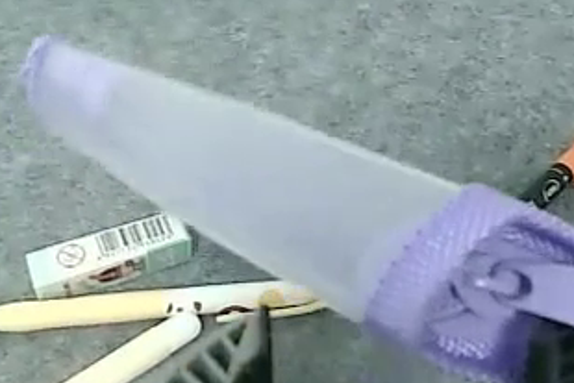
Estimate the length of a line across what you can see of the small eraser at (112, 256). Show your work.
Physical size: about 2.0 cm
Edges: (105, 230), (120, 282)
Apparent size = sqrt((120 - 105)^2 + (282 - 230)^2) = 54 px
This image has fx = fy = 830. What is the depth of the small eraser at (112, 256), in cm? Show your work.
Depth = focal length * physical size / apparent size = 830 * 2.0 / 54 = 30.7 cm
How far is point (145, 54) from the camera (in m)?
0.40
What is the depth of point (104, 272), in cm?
31.1
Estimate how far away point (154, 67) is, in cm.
39.1
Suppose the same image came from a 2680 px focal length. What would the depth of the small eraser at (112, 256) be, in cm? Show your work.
Depth = focal length * physical size / apparent size = 2680 * 2.0 / 54 = 99.3 cm
